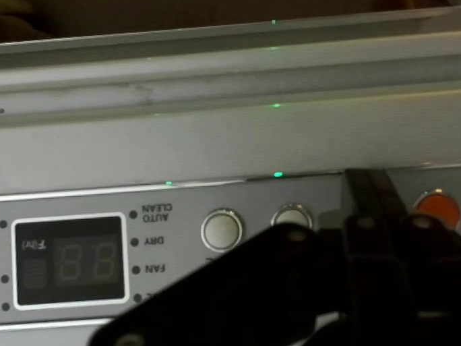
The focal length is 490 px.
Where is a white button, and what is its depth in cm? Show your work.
Position in the image: (223, 224)
Opposite edges: (201, 230), (242, 230)
Size in pixels = 242 - 201 = 41 px
Real size ≈ 1.5 cm
Depth = focal length × real size / size in pixels = 490 × 1.5 / 41 = 17.9 cm
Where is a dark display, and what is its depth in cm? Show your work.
Position in the image: (67, 249)
Opposite edges: (15, 263), (122, 258)
Size in pixels = √((122 - 15)² + (263 - 258)²) = 107 px
Real size ≈ 4.0 cm
Depth = focal length × real size / size in pixels = 490 × 4.0 / 107 = 18.3 cm
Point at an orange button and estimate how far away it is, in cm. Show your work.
Position in the image: (435, 204)
Opposite edges: (423, 197), (460, 218)
Size in pixels = √((460 - 423)² + (218 - 197)²) = 43 px
Real size ≈ 1.5 cm
Depth = focal length × real size / size in pixels = 490 × 1.5 / 43 = 17.1 cm
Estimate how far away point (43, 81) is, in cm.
19.6
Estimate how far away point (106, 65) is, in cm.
19.5
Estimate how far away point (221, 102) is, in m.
0.193
